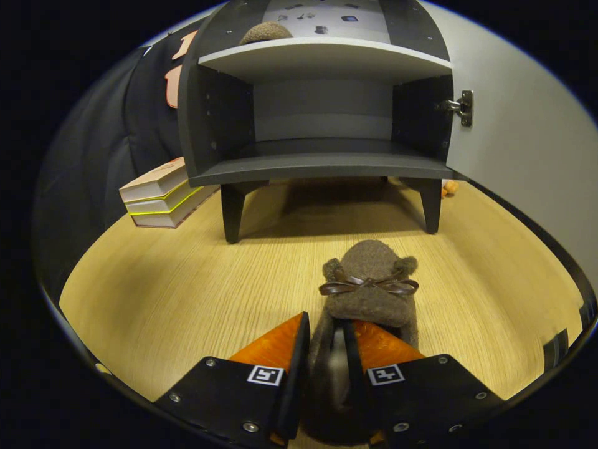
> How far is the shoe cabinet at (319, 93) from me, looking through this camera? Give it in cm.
36.2
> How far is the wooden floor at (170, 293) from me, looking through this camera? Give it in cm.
20.0
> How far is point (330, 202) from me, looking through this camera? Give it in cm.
39.2
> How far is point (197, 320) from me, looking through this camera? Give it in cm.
16.9
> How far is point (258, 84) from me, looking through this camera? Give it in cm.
34.7
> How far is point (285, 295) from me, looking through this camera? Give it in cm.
19.9
